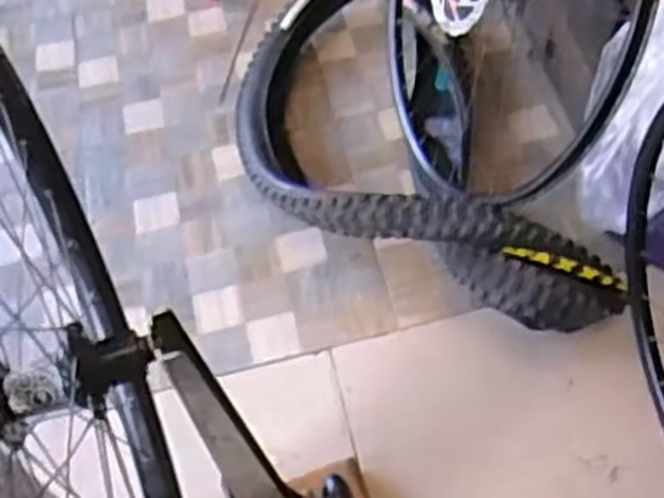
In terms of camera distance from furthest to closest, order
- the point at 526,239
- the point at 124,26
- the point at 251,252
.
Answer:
the point at 124,26
the point at 251,252
the point at 526,239

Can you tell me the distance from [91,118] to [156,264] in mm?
326

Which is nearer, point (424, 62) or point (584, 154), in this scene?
point (584, 154)

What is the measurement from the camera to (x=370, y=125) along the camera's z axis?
1.402 m

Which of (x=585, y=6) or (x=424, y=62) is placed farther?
(x=424, y=62)

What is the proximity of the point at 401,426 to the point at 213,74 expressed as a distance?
715mm

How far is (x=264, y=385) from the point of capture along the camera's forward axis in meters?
1.154

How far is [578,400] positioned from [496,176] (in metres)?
0.427

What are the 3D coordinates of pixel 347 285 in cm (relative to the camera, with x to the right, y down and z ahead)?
(2.2, 5.1, 123.4)

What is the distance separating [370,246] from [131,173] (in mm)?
401

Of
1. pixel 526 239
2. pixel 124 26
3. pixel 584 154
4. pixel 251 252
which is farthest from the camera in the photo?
pixel 124 26

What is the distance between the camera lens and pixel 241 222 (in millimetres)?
1317

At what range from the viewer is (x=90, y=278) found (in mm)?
849

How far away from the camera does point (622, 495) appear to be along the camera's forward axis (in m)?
1.012

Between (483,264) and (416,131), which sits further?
(416,131)

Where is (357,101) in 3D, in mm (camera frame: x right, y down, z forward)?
(42, -240, 1431)

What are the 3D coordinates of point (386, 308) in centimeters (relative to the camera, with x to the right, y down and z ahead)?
(7.5, 8.1, 120.1)

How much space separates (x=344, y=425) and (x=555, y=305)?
0.990 feet

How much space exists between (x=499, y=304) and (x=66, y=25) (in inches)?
38.44

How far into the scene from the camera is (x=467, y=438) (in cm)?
107.1

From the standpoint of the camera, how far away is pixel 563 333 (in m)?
1.098

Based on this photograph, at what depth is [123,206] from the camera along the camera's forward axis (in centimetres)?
134.1

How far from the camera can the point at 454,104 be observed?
4.317 ft
